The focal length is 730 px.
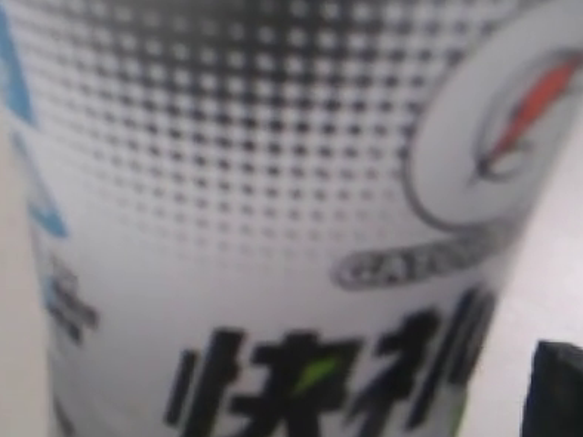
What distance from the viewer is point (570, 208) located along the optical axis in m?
0.30

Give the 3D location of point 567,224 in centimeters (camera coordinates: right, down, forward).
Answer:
(10.4, 0.2, 28.7)

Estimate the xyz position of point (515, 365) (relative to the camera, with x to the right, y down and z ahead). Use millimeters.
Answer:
(64, 42, 217)

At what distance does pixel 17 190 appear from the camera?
0.894 ft

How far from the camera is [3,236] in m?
0.25

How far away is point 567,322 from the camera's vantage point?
23.7 centimetres

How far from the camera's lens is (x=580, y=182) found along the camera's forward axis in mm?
319

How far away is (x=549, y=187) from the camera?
309 millimetres

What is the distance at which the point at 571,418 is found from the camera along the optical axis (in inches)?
4.31

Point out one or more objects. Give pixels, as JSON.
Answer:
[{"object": "bottle", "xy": [273, 243]}]

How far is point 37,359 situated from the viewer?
0.655 feet
